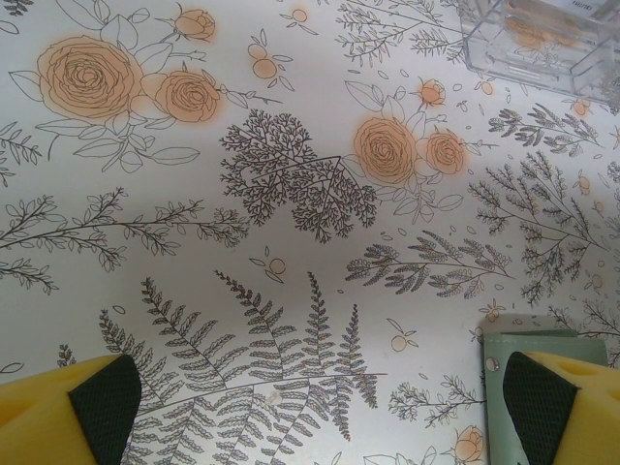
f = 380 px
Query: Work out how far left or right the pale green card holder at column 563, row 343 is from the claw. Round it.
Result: That's 0.13 metres to the right.
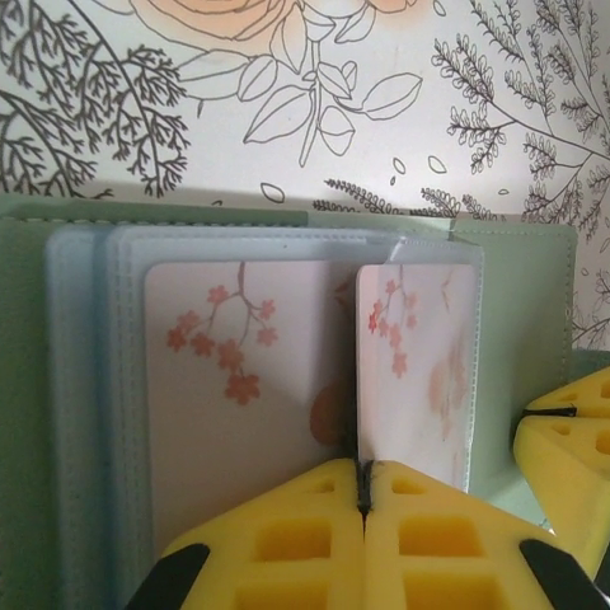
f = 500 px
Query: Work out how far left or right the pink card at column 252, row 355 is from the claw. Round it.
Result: That's 0.02 metres to the left.
